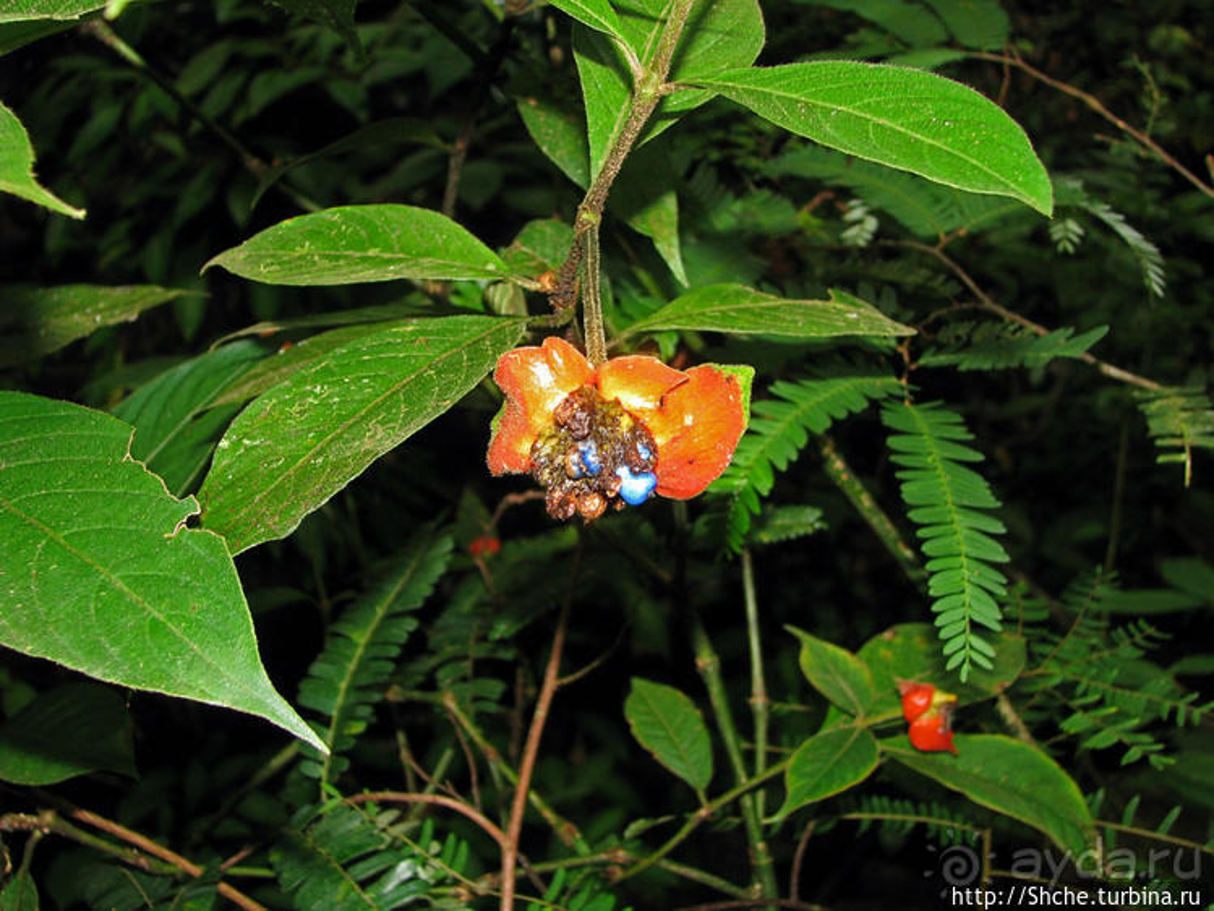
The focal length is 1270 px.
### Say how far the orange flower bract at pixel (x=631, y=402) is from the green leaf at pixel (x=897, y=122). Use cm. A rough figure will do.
9 cm.

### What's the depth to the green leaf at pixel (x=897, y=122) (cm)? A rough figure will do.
27 cm.

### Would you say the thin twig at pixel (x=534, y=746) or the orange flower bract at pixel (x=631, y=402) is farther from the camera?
The thin twig.

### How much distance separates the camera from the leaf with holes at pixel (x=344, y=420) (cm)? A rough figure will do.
28 cm.

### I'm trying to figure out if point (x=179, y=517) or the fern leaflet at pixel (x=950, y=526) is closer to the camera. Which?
Point (x=179, y=517).

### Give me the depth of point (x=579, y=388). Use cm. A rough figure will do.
30 cm.

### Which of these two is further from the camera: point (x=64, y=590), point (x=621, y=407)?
Point (x=621, y=407).

